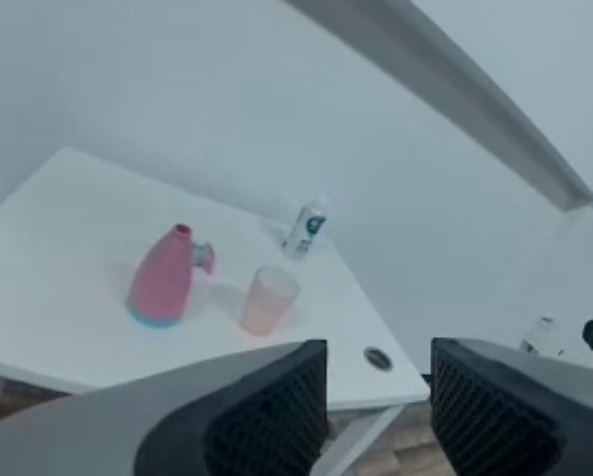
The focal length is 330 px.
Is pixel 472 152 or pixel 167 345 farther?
pixel 472 152

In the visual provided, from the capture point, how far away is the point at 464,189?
1138mm

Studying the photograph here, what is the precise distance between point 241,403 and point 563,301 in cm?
247.3

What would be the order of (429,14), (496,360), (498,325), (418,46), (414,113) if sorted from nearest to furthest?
(496,360) < (429,14) < (418,46) < (414,113) < (498,325)

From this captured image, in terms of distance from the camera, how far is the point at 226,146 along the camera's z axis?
0.884m

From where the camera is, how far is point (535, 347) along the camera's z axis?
182.9 centimetres

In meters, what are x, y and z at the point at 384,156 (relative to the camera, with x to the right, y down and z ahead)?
(0.278, -0.261, 0.997)

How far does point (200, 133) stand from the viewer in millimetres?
851

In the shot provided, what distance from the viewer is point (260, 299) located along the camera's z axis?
527 mm

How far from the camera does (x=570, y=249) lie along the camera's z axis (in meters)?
1.468

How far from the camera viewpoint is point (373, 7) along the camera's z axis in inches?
29.40

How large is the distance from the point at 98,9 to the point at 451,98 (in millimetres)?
1054

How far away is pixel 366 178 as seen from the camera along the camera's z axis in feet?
3.361

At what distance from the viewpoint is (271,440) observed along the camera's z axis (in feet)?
0.305

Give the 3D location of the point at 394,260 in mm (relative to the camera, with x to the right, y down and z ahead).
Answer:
(378, 96, 1235)

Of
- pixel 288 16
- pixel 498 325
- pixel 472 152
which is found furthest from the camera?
pixel 498 325

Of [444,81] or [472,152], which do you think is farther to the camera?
[472,152]

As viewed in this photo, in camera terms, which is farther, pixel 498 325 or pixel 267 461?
pixel 498 325

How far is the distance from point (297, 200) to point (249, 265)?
339mm

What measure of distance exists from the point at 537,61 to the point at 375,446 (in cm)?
169.2

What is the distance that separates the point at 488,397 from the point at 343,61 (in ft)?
3.013

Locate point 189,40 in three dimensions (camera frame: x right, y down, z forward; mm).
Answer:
(-287, -474, 725)

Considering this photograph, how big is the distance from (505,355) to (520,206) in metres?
1.536
